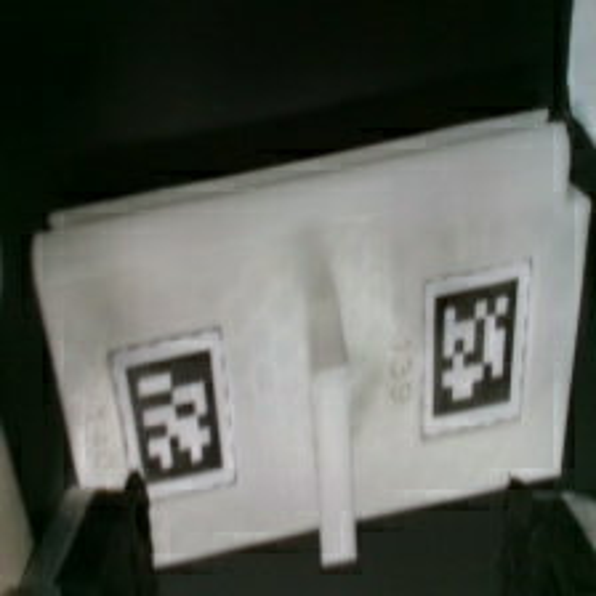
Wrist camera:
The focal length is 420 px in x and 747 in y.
How far is the narrow raised ridge @ x=331, y=453 from me, looking through this camera? I need it in cm. Roughly is fine. -> 9 cm
How far is the cabinet @ x=294, y=280 from me, looking through this camera? I need it in cm. Roughly is fine. -> 10 cm
How far is the spot at pixel x=33, y=46 from me, looking through this camera? I need it in cm. Roughly is fine. -> 9 cm
